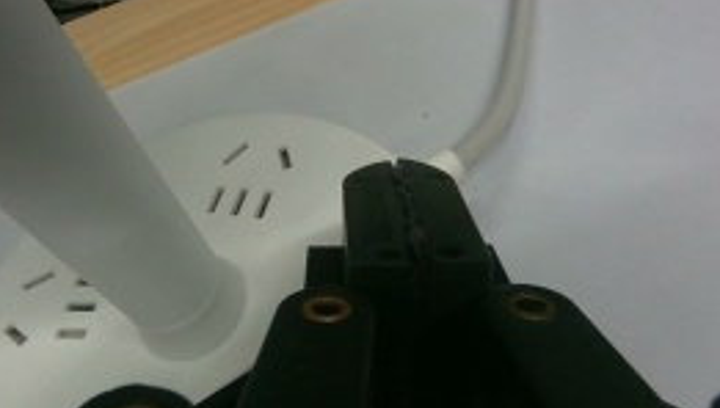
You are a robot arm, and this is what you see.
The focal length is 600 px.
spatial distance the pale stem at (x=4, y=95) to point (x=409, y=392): 63 mm
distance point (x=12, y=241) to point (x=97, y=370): 92 mm
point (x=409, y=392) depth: 79 mm
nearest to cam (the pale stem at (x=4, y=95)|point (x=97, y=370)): the pale stem at (x=4, y=95)
